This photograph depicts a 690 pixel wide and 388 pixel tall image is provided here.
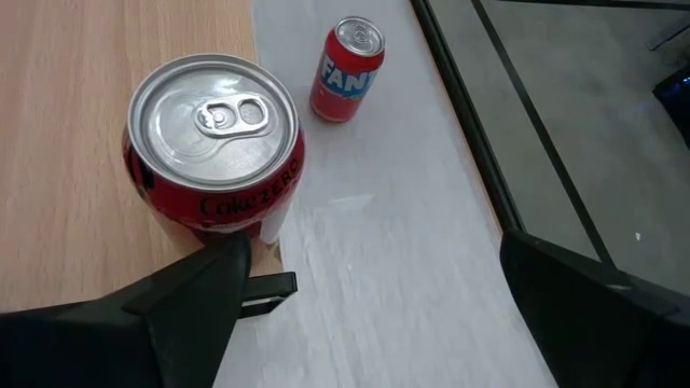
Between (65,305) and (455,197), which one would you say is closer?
(65,305)

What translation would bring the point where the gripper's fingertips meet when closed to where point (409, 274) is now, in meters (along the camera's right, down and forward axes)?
(0.062, 0.073, 0.300)

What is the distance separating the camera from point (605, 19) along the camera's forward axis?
2445mm

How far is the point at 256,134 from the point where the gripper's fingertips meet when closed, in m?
0.058

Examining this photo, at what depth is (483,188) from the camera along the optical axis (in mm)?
489

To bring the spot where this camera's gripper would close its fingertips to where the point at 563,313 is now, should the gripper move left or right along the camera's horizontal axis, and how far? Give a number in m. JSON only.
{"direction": "right", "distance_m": 0.040}

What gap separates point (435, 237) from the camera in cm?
43.7

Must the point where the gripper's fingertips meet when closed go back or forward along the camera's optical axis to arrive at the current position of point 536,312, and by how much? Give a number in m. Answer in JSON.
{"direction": "back", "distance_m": 0.019}

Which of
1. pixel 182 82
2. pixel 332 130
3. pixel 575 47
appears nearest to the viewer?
pixel 182 82

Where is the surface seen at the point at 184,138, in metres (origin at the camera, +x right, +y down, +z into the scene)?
(-0.051, -0.018, 0.113)

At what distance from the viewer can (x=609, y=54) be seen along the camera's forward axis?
7.473 ft

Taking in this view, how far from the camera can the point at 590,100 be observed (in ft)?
6.670

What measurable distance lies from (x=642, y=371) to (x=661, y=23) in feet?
12.086

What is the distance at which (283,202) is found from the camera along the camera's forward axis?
0.133 metres

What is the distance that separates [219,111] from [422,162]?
38.7cm

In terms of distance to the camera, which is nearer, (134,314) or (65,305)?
(134,314)

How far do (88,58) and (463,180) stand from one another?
0.423m

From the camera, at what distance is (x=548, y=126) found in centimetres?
185.2

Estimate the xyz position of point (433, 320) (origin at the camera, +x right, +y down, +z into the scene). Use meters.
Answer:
(0.098, 0.140, 0.395)

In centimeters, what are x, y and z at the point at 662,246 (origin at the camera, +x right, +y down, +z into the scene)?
(155.7, 25.2, 172.6)

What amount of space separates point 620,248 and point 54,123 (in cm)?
206.6

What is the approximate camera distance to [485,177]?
1.618ft

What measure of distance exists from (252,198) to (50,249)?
16.3 cm

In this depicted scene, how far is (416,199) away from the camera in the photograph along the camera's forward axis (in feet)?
1.481

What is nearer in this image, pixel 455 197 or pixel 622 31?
pixel 455 197

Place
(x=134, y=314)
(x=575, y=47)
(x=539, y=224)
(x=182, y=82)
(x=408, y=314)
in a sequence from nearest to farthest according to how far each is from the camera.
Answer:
(x=134, y=314), (x=182, y=82), (x=408, y=314), (x=539, y=224), (x=575, y=47)
